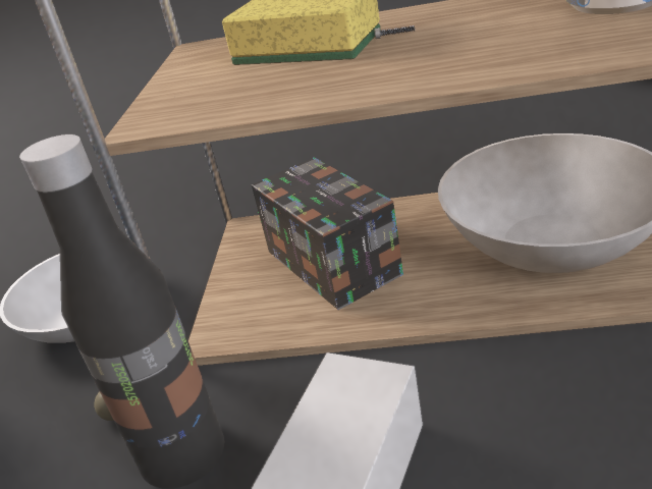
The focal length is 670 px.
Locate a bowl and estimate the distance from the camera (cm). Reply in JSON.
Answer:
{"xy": [552, 200], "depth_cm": 61.2}

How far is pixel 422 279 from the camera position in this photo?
1.846ft

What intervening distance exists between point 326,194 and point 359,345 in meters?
0.131

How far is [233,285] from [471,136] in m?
0.357

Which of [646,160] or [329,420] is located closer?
[329,420]

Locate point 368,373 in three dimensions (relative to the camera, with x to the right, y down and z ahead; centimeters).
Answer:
(2.6, 8.0, 41.6)

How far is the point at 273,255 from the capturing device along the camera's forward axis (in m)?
0.631

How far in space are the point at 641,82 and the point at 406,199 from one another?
1.254 feet

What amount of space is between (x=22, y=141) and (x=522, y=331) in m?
0.862

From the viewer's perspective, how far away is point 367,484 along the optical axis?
35.0cm

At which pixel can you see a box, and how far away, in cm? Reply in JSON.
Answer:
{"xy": [329, 230], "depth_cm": 51.0}

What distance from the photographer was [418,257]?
0.591 meters

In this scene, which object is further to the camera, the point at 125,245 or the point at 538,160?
the point at 538,160

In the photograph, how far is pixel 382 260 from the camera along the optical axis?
55.2 centimetres

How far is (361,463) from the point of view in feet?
1.182

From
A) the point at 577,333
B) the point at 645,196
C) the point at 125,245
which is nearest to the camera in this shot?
the point at 125,245

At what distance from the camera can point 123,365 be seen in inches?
14.86

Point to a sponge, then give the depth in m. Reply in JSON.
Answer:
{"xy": [300, 31], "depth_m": 0.488}

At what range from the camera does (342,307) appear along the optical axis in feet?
1.798

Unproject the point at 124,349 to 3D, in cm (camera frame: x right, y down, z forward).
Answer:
(-11.2, 5.9, 37.3)

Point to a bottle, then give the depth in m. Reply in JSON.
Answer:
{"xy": [124, 323], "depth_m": 0.365}
